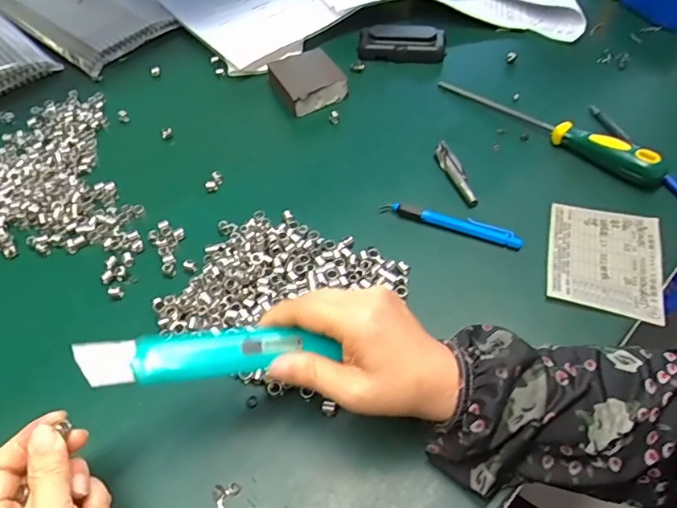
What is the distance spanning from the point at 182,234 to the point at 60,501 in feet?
0.809

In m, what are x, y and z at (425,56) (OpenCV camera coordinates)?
(0.108, -0.245, 0.616)

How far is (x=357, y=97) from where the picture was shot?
0.589 metres

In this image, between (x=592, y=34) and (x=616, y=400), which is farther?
(x=592, y=34)

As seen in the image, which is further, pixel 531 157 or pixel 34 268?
pixel 531 157

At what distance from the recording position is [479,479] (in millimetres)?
301

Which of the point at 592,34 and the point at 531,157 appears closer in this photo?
the point at 531,157

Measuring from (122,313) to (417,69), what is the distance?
448 millimetres

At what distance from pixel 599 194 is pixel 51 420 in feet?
1.669

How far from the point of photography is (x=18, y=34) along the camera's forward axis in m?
0.660

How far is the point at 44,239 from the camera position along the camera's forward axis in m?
0.452

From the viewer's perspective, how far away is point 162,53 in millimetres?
642

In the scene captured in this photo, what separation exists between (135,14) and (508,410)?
2.240ft

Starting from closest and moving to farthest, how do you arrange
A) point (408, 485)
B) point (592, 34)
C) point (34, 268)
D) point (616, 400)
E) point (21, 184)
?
point (616, 400) < point (408, 485) < point (34, 268) < point (21, 184) < point (592, 34)

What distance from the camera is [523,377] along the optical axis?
0.295m

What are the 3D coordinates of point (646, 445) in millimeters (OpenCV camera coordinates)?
(181, 112, 290)

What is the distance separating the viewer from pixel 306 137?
0.555m

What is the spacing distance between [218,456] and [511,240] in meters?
0.291

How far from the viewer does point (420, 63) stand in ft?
2.042

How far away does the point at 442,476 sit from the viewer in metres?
0.323

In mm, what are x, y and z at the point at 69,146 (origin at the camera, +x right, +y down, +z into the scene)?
(-287, -115, 529)

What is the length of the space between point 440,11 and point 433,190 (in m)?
0.307

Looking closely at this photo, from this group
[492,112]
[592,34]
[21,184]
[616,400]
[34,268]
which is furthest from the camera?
[592,34]
